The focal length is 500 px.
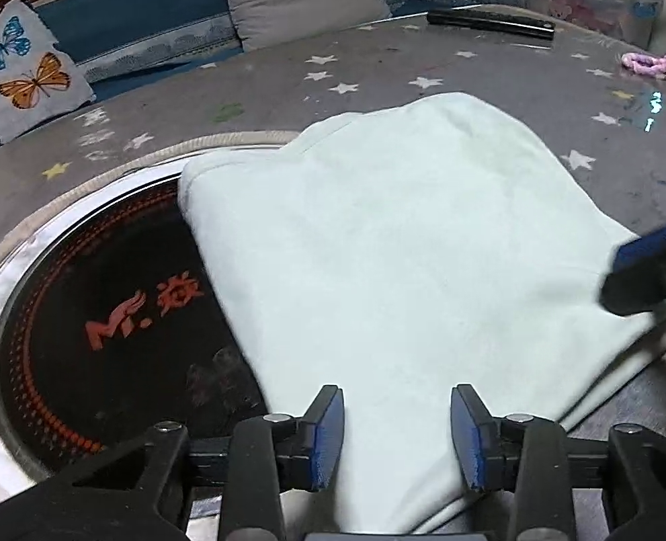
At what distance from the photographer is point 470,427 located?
111 millimetres

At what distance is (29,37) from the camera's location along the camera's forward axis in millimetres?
1215

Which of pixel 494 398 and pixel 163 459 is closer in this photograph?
pixel 163 459

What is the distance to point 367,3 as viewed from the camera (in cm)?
170.2

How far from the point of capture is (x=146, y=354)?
0.692 feet

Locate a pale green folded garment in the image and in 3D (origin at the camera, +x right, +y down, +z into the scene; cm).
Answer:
(402,235), at (2.9, -1.5, 20.9)

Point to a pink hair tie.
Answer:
[650,64]

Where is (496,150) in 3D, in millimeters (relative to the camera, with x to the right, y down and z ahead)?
(83, -62, 242)

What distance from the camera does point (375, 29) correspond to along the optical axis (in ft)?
1.810

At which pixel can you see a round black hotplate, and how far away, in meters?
(113, 316), 0.232 meters

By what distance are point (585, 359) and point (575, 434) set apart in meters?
0.027

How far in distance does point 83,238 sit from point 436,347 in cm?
23.0

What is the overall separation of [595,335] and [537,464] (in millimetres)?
105

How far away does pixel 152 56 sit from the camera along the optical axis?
1581mm

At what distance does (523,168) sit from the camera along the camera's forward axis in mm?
231

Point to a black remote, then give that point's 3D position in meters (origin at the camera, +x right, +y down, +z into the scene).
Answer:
[492, 20], at (0.187, -0.308, 0.532)

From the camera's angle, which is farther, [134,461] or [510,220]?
[510,220]

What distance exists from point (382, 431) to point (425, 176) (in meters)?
0.133

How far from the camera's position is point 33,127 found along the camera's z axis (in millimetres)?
1208

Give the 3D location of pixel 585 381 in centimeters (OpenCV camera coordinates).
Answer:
(8.7, 3.9, 15.4)

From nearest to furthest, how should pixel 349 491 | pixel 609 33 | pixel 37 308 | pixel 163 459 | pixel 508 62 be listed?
pixel 163 459, pixel 349 491, pixel 37 308, pixel 508 62, pixel 609 33
